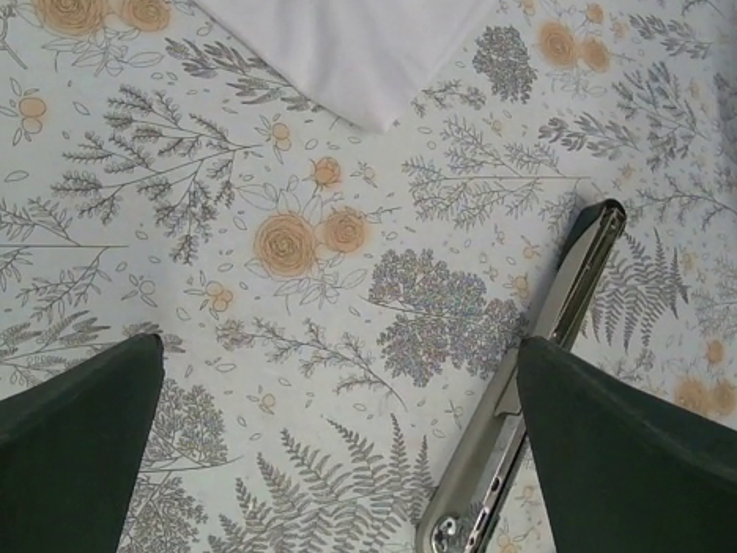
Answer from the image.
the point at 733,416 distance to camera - 52.8cm
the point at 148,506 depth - 32.1cm
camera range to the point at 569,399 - 11.6cm
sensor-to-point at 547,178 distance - 47.0cm
